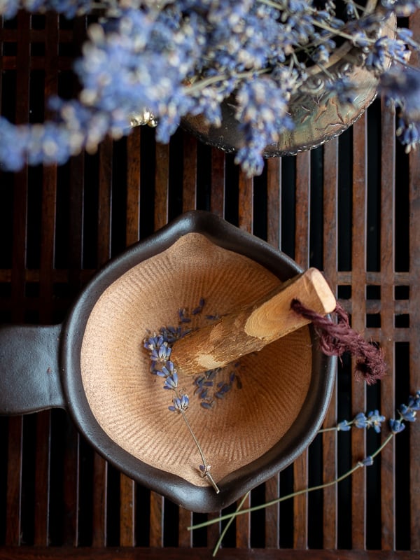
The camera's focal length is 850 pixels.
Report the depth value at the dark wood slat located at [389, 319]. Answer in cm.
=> 42.0
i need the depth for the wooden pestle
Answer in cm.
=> 32.6
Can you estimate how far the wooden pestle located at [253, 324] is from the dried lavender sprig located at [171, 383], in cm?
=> 6.5
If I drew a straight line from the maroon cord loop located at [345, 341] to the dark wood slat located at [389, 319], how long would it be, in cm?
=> 12.0
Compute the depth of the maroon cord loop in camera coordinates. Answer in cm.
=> 30.7
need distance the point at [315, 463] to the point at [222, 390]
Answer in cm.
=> 7.3
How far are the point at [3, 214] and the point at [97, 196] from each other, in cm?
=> 4.8
